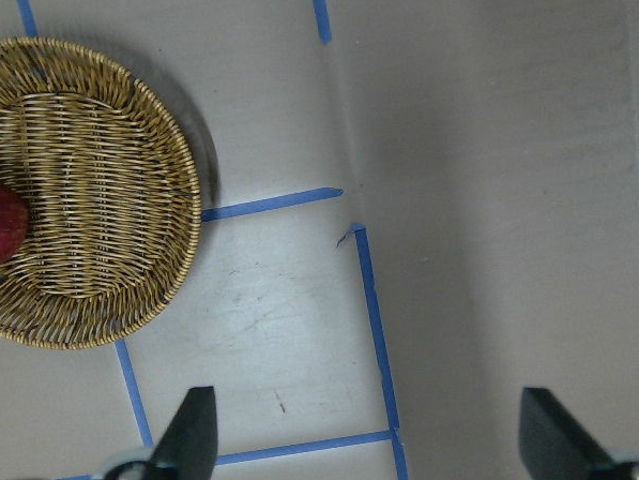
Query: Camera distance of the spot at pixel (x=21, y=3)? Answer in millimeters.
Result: 401 millimeters
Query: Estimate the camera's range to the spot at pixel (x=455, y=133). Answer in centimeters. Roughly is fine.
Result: 41 centimeters
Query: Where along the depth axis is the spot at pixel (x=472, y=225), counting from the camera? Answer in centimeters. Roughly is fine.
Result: 43 centimeters
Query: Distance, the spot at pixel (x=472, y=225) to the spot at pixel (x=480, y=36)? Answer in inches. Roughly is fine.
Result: 6 inches
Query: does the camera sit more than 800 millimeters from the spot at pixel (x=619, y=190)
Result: nope
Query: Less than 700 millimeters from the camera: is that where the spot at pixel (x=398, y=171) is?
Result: yep
